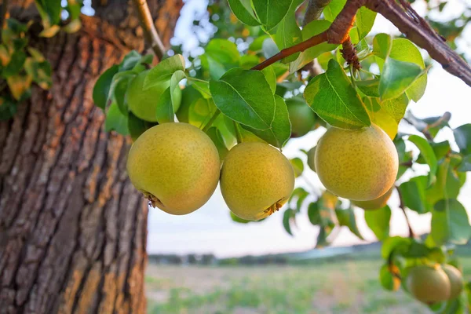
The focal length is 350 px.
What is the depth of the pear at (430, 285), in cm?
40.9
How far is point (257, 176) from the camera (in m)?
0.193
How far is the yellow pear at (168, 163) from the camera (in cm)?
18.2
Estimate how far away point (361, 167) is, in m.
0.191
